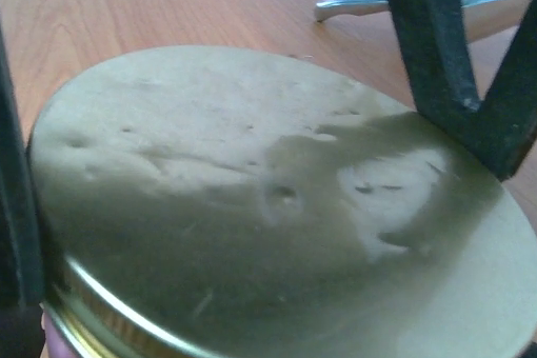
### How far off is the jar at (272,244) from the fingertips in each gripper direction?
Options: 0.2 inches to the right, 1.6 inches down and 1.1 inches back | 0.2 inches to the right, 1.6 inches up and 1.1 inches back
0.2 inches to the right, 1.6 inches up and 1.1 inches back

